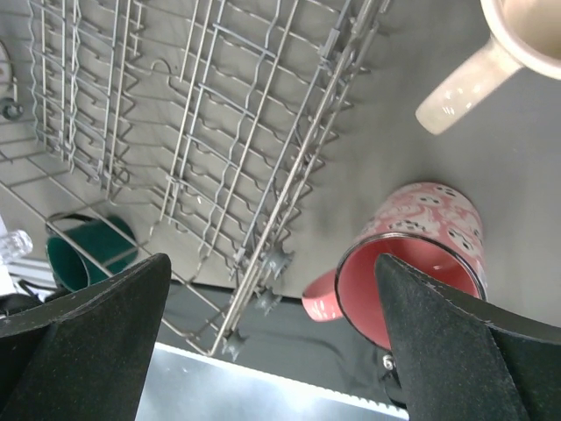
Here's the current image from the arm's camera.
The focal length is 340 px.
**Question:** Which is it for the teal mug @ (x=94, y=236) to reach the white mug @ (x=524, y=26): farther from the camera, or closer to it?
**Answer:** Closer.

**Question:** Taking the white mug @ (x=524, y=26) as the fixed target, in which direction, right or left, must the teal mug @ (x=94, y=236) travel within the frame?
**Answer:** Right.

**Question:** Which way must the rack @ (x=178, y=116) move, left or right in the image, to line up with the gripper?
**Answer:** Right.

